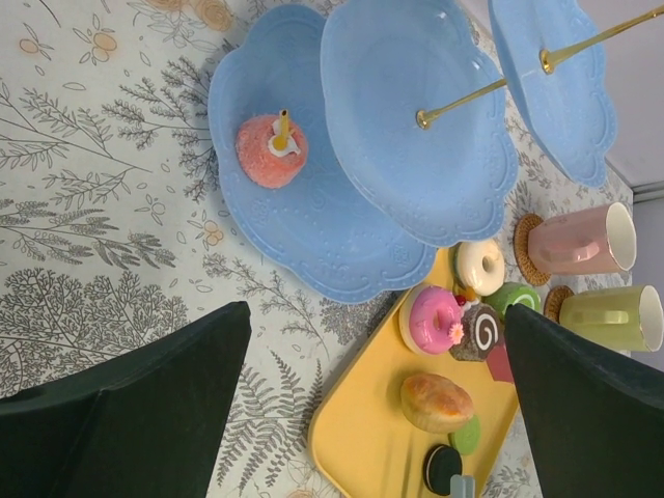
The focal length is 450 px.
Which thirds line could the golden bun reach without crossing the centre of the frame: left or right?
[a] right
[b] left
a
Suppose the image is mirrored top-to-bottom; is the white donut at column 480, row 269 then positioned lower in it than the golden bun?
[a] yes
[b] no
a
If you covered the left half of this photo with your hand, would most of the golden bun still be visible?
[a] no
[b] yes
b
